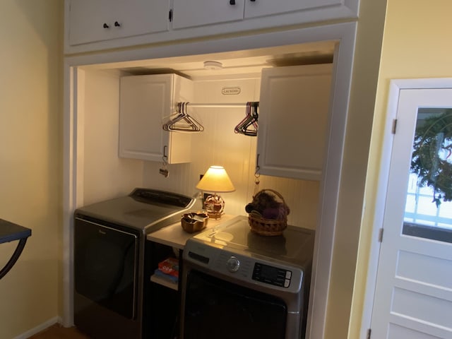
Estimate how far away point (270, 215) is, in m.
1.667
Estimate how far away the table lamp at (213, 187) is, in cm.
195.0
